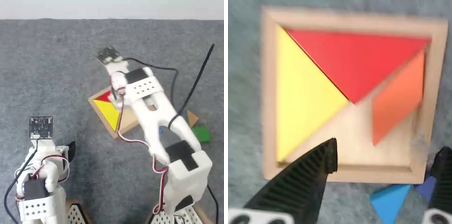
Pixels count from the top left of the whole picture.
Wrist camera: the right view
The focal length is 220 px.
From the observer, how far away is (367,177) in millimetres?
174

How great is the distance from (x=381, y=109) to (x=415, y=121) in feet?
0.097

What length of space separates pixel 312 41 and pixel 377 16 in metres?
0.048

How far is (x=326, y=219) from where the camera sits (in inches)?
7.48

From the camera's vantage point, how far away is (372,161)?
17.5 cm

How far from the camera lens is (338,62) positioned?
0.155 m

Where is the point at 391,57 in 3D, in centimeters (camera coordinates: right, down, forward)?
(3.7, -3.8, 15.4)

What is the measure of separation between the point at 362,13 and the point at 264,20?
0.068 meters

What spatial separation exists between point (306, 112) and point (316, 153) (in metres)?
0.058

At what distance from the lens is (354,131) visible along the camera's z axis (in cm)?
17.0

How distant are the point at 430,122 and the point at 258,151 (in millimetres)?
136

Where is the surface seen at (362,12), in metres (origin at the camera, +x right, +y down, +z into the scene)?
(0.015, -0.069, 0.150)

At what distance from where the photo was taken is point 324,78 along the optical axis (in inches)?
6.26

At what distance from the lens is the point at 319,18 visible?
0.489 feet

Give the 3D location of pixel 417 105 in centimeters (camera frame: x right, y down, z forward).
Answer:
(5.8, -0.5, 16.3)

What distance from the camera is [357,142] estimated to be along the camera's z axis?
0.564 feet

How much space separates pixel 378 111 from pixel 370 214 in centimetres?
9.2

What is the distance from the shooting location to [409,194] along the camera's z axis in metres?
0.183
